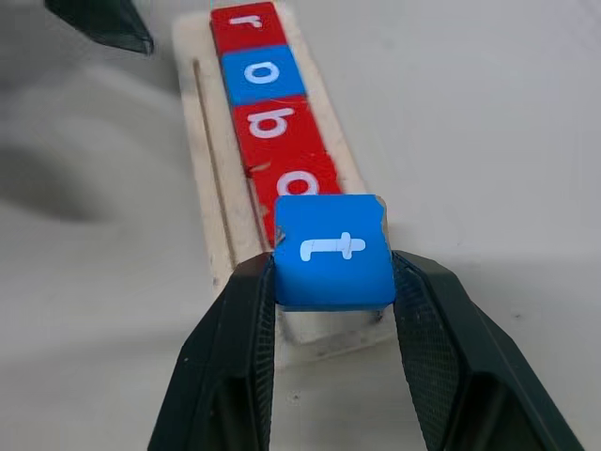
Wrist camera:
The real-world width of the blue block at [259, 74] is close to 2.8 centimeters.
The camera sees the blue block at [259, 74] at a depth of 14.1 centimeters.
